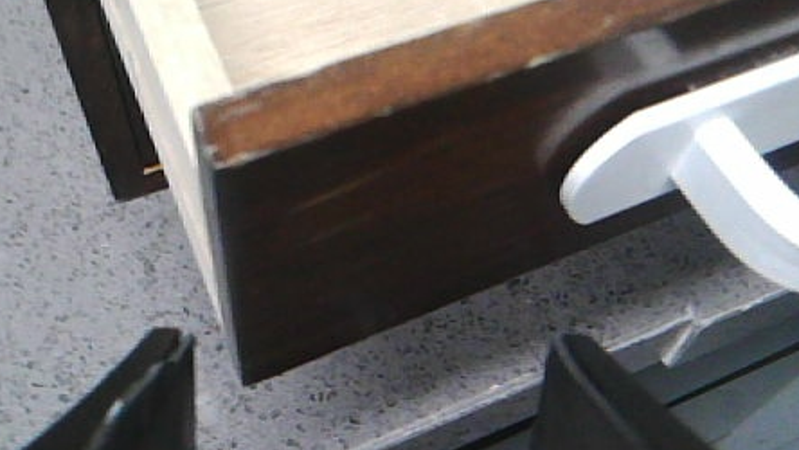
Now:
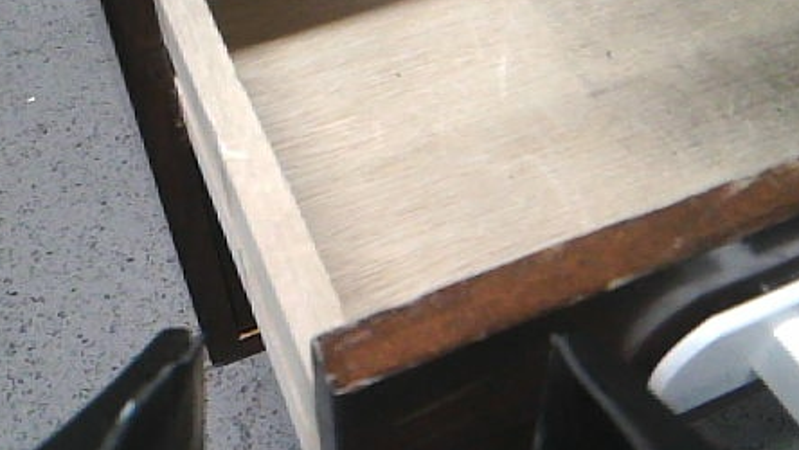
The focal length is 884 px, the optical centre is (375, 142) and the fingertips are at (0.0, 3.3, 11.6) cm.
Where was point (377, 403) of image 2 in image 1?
[265, 187]
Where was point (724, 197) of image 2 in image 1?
out of view
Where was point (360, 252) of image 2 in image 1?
[267, 65]
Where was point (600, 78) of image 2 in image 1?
out of view
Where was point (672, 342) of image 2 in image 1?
[588, 143]
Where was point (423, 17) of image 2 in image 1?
out of view
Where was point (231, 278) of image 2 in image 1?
[129, 101]
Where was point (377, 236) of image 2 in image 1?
[285, 49]
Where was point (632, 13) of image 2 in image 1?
out of view
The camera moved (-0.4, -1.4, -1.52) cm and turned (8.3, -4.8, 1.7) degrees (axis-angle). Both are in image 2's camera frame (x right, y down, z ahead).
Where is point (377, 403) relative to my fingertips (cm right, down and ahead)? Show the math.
Match in image 1: (265, 187)
Lens distortion: small
Without the rotation = (265, 187) rotated by (-8.3, 4.8, -1.7) degrees = (342, 319)
Parallax in y = 319 - 403 = -84 px
Pixels from centre = 319 - 142 = 177 px
Depth = (focal length · move down - pixels from centre · move ahead) / parallax = (884 · (-1.4) - 177 · (-1.52)) / (-84) = (-1237.6 - (-269.04)) / (-84) = -968.56 / (-84) = 11.5 cm
Right of the camera = (x - centre x) · depth / focal length = (377 - 375) · 11.5 / 884 = 0.0 cm
Down from the camera = (y - centre y) · depth / focal length = (403 - 142) · 11.5 / 884 = 3.4 cm
From the fingertips = (right, down, depth) - fingertips = (0.0, 3.4, 11.5) - (0.0, 3.3, 11.6) = (0.0, 0.1, -0.1) cm
Between the fingers? yes
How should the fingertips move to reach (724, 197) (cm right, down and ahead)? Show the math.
Match in image 1: out of view, so can't triangulate
Depth ≈ 12.0 cm
Right of the camera = (x - centre x) · depth / focal length = (724 - 375) · 12.0 / 884 = 4.7 cm
Down from the camera = (y - centre y) · depth / focal length = (197 - 142) · 12.0 / 884 = 0.7 cm
From the fingertips = (right, down, depth) - fingertips = (4.7, 0.7, 12.0) - (0.0, 3.3, 11.6) = (4.7, -2.6, 0.4) cm
Between the fingers? no
